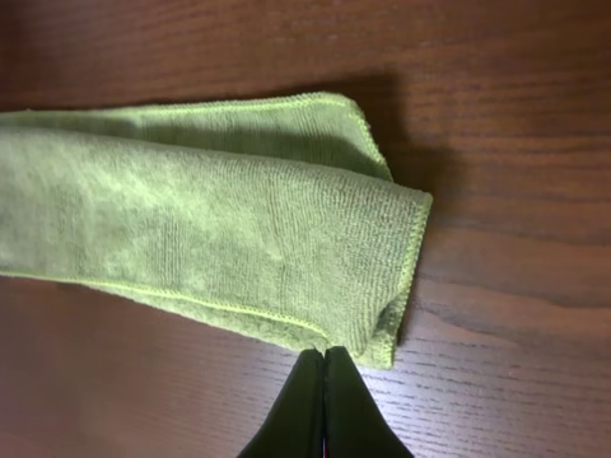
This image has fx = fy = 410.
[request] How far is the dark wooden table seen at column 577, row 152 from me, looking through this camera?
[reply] I'd say 156 mm.
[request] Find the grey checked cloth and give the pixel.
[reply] I can't tell, because I don't see any grey checked cloth.
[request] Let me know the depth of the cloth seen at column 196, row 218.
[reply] 219 mm or so.
